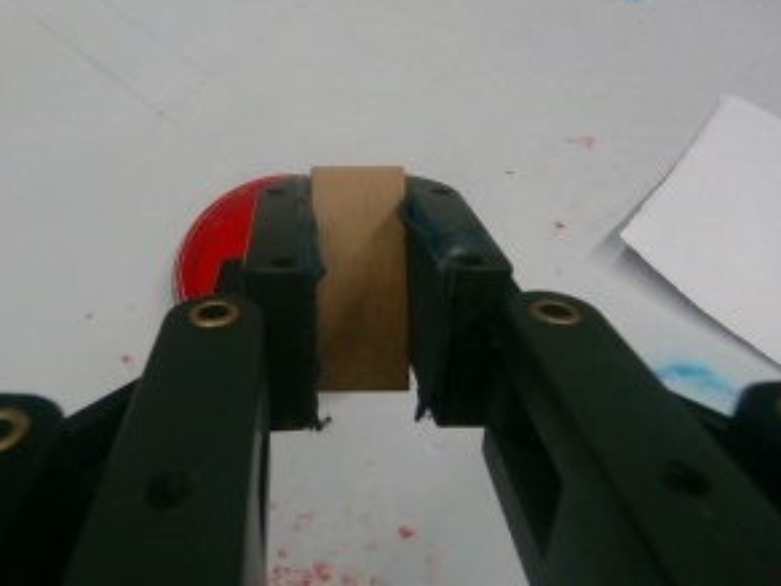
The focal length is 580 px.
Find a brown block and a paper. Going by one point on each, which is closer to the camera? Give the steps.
Brown block: pixel (359, 276), depth ≈ 10.3 cm
Paper: pixel (774, 247), depth ≈ 21.1 cm
Compare the depths: 10.3 < 21.1
Closer: brown block
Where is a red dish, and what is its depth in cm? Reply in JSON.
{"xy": [217, 236], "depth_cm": 21.1}
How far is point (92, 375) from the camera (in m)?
0.203
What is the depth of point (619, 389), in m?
0.064
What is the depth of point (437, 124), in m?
0.247
